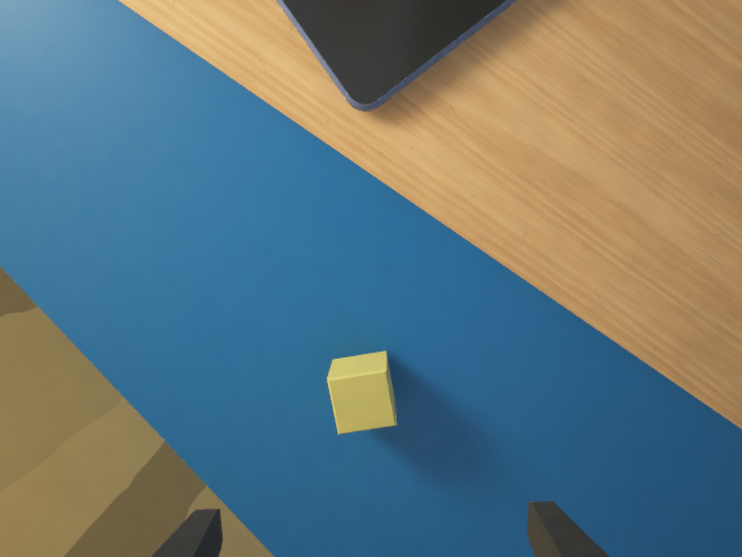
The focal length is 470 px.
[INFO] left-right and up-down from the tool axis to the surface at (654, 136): Right by 13.3 cm; up by 9.8 cm.
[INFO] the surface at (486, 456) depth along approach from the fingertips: 13.0 cm.
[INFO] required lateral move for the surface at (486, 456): Right.
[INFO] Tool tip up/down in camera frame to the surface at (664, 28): Up.
